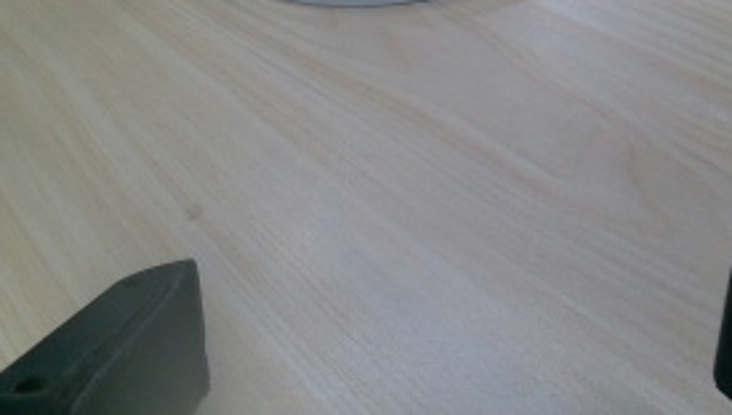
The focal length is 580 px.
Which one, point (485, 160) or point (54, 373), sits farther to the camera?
point (485, 160)

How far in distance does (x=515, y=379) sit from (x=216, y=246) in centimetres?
9.3

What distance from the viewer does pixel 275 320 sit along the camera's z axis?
152 mm

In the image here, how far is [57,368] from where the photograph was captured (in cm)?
6.5

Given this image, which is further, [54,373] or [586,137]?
[586,137]

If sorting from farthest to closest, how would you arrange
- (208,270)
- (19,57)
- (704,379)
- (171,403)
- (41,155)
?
(19,57) > (41,155) > (208,270) > (704,379) > (171,403)

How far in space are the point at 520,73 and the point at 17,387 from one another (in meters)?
0.167

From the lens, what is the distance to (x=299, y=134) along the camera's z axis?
0.194 metres

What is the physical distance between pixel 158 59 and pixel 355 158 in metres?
0.104

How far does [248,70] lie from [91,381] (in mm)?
171

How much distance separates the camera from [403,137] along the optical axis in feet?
0.602

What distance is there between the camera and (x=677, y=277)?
135 millimetres

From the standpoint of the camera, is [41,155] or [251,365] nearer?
[251,365]

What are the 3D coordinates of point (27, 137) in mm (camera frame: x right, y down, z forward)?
(-124, -25, 223)

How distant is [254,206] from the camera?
0.179m

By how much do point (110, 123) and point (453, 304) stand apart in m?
0.147

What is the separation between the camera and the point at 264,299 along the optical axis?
0.157 metres

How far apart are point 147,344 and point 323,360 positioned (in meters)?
0.070

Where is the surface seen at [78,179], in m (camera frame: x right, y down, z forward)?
(-0.097, -0.009, 0.203)

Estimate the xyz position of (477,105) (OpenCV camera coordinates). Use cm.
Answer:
(3.6, -3.2, 18.5)

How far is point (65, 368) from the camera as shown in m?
0.065

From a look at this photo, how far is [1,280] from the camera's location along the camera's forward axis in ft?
0.597

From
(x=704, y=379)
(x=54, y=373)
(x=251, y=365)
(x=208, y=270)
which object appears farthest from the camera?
(x=208, y=270)
